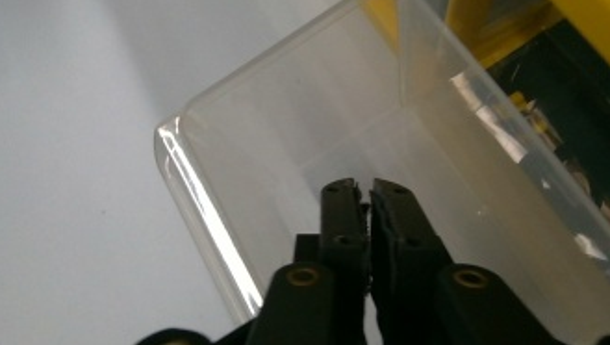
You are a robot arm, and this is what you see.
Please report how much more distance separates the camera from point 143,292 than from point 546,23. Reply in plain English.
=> 0.030 metres.
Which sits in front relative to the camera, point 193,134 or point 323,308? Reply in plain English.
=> point 323,308
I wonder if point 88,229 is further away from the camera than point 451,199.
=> Yes
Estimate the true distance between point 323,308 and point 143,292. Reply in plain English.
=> About 0.171 metres.
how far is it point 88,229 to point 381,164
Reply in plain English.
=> 0.160 metres
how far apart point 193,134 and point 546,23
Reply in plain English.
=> Straight line: 0.163 metres.
